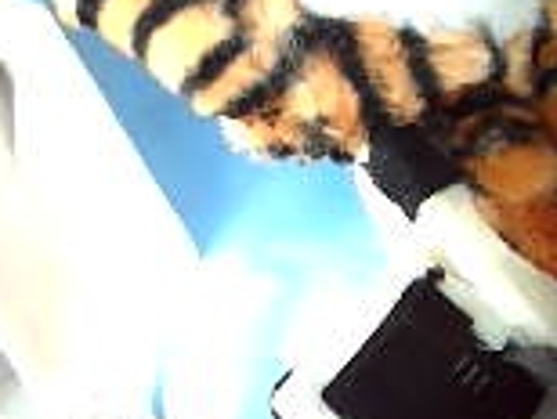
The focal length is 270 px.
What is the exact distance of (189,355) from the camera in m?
0.25

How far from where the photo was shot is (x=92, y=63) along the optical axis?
0.19 meters

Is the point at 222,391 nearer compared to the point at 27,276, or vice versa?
the point at 27,276

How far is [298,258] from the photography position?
20.8cm

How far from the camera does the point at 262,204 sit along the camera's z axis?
20.3cm

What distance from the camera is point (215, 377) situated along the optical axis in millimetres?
248

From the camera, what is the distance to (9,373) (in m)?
0.16

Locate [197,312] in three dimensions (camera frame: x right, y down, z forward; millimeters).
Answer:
(-73, 94, 232)

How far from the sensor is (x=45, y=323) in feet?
0.26

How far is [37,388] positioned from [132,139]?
192 mm

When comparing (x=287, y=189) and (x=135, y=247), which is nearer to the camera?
(x=135, y=247)

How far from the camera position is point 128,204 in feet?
0.55

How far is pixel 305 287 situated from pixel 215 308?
8.4 centimetres

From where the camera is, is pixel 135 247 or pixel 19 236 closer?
pixel 19 236

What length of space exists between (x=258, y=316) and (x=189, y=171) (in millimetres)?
134

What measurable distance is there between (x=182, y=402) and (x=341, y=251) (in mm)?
266

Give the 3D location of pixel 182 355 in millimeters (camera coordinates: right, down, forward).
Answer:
(-97, 153, 248)

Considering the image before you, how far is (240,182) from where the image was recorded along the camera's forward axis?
202 millimetres

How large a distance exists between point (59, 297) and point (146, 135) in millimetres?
149

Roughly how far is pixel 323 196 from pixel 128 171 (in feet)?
0.47

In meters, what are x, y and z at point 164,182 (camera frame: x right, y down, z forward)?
(-0.089, -0.024, 0.209)
